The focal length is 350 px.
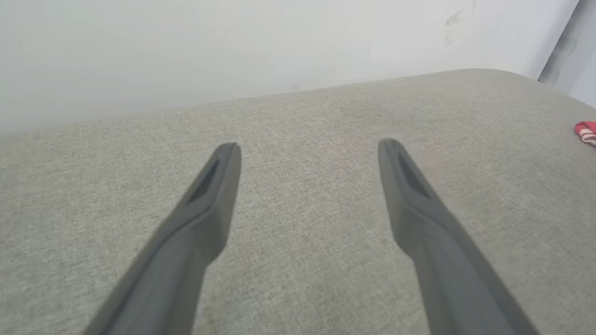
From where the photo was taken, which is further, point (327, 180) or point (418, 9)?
point (418, 9)

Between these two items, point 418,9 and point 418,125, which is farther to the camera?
point 418,9

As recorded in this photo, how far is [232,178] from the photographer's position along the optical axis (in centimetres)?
9.6

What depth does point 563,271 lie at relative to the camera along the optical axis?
7.79 inches

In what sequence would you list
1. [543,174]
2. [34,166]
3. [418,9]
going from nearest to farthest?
[34,166], [543,174], [418,9]

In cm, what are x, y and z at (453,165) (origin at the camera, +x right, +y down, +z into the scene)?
(12.3, -0.1, 26.8)

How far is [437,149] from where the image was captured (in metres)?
0.283

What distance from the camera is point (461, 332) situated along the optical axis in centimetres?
5.9

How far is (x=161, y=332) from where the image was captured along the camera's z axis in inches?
2.50

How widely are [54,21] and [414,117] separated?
0.389 meters

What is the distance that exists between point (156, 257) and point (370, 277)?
0.137 metres

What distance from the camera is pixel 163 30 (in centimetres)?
42.2

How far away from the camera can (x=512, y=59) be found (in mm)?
817

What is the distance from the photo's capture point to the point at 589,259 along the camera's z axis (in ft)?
0.679

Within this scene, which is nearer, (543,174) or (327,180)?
(327,180)

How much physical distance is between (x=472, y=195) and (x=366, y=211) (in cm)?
8.3

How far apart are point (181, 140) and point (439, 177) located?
0.196 m

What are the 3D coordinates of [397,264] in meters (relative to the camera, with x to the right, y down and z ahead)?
(0.054, 0.053, 0.192)

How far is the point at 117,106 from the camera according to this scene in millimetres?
453

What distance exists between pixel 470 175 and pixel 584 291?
0.331 feet

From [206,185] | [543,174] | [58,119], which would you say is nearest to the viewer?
[206,185]

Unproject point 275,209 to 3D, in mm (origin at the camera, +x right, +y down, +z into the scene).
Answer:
(-14, 25, 217)

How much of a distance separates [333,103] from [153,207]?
7.94 inches
